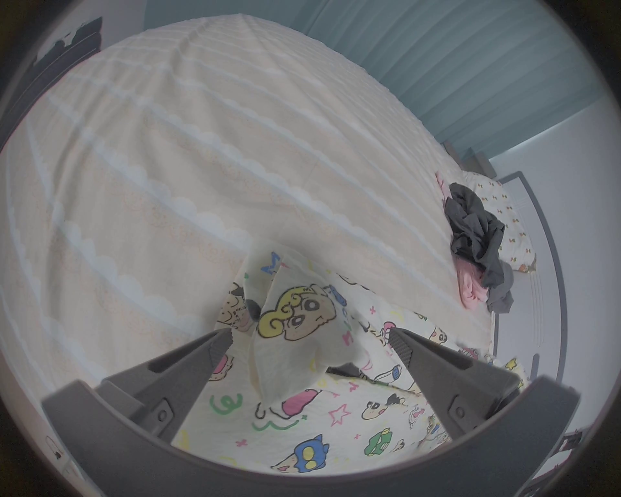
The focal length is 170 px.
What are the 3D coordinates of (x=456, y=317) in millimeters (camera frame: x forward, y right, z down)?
(295, 343, 160)

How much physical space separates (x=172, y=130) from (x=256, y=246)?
0.16 m

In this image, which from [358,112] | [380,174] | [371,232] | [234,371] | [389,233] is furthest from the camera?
[358,112]

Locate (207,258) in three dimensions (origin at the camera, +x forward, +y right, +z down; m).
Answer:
(0.121, -0.080, 0.008)

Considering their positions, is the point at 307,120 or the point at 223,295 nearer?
the point at 223,295

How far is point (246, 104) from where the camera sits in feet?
0.58

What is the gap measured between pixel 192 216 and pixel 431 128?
1627mm

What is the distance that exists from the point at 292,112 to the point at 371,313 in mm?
290

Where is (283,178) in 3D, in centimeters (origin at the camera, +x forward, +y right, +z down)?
(17.3, -2.8, -7.6)

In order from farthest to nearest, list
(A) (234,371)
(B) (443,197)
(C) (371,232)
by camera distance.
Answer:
(B) (443,197), (C) (371,232), (A) (234,371)

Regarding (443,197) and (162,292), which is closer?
(162,292)

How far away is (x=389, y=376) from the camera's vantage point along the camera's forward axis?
0.442 feet

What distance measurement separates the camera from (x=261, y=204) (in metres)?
0.15

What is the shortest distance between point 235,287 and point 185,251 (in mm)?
49

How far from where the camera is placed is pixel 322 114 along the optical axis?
0.24 meters

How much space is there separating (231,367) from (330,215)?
6.68 inches

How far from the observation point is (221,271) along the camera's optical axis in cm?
12.3

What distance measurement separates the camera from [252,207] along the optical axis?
5.87 inches

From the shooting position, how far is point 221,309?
11.6 cm

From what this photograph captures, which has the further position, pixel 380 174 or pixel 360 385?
pixel 380 174

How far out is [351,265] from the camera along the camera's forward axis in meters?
0.18

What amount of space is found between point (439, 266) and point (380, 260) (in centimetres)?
20.2

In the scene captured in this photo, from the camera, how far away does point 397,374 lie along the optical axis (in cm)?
13.8
